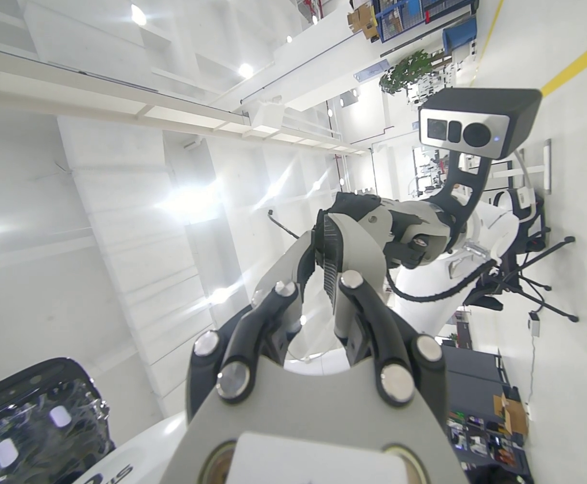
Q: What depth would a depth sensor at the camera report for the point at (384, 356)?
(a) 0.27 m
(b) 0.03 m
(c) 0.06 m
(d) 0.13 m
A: c
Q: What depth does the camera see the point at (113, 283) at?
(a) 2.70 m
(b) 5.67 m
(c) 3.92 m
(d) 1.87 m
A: c
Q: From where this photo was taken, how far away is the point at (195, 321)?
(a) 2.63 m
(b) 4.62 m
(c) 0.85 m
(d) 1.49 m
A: b
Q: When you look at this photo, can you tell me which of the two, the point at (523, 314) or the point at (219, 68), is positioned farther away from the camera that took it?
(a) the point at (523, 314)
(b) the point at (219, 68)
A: b
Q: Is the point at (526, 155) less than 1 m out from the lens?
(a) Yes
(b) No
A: b
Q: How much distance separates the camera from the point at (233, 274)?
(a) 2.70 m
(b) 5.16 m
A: b
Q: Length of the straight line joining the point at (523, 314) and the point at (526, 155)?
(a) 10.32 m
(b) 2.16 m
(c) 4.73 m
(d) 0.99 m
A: b
